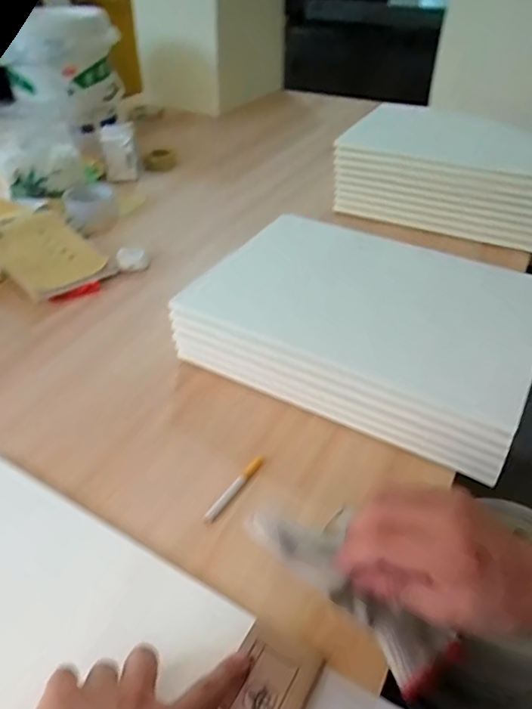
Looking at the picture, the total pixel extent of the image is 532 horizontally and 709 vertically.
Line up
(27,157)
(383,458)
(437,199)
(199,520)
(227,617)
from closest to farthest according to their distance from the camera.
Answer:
(227,617), (199,520), (383,458), (437,199), (27,157)

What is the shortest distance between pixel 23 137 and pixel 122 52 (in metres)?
1.037

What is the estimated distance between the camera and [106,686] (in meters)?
0.292

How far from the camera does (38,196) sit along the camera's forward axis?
37.40 inches

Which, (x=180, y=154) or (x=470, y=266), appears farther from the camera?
(x=180, y=154)

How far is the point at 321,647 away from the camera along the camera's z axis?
0.377 meters

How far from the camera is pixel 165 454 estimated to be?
52.5 centimetres

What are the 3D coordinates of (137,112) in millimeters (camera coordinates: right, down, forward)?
(-354, -665, 1414)

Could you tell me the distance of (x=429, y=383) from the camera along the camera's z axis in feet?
2.637

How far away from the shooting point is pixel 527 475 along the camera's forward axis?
1.418m

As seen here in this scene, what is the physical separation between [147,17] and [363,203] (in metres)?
0.970

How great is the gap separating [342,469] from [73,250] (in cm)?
51.8

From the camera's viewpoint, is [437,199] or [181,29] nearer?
[437,199]

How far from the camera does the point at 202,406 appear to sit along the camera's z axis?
56.3 centimetres

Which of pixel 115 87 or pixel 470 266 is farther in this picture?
pixel 115 87

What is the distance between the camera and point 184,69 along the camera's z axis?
4.680 feet

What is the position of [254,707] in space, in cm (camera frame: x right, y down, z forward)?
(-0.8, 23.7, 34.5)

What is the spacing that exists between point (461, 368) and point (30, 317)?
61.9cm

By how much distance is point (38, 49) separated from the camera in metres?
1.067

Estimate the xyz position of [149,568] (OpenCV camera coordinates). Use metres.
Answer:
(-0.096, 0.176, 0.423)

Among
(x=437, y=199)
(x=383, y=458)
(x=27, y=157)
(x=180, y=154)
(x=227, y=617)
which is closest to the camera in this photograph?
(x=227, y=617)

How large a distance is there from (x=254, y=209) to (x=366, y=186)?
69.3cm

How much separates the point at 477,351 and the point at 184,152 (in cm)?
104.7
